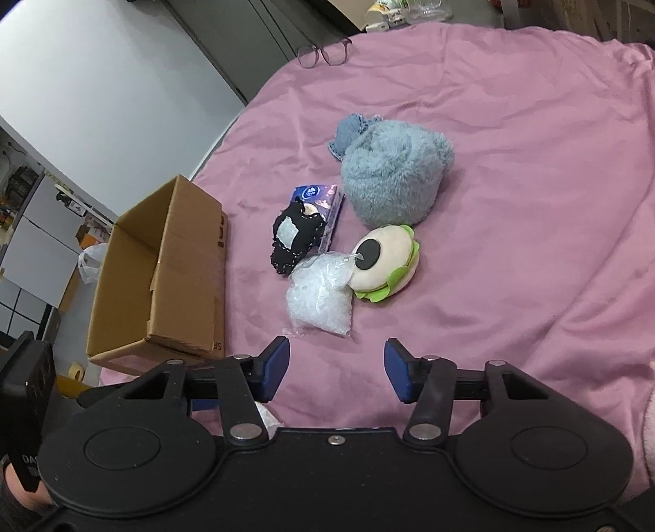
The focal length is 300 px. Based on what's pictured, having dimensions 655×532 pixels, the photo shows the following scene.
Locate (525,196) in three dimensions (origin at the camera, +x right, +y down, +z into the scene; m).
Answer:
(0.152, -0.059, 0.208)

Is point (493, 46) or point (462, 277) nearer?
point (462, 277)

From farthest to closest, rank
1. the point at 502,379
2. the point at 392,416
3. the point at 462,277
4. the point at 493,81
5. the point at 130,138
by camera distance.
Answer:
the point at 130,138, the point at 493,81, the point at 462,277, the point at 392,416, the point at 502,379

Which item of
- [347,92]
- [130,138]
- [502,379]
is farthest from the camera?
[130,138]

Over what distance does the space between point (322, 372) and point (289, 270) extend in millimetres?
101

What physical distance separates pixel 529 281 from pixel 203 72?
168.5 centimetres

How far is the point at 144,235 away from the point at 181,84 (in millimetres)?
1260

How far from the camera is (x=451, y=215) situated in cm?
23.3

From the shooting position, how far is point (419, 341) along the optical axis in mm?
201

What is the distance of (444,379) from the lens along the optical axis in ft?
0.265

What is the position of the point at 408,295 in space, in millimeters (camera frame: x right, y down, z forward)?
(52, 19, 220)

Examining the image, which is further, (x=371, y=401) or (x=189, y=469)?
(x=371, y=401)

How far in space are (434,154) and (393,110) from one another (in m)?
0.168

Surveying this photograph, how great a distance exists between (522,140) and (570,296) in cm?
16.2

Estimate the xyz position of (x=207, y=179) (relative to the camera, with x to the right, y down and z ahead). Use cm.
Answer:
(-21.4, -15.1, 46.1)

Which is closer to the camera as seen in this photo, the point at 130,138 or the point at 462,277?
the point at 462,277

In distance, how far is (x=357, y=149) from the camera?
242 mm

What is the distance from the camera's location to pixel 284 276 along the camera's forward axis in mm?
297

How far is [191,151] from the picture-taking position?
4.380 feet

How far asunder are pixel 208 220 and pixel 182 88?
133.6 cm

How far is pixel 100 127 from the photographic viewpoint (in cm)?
90.1

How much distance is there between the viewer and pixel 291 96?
0.456m

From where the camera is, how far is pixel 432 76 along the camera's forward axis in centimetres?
34.2
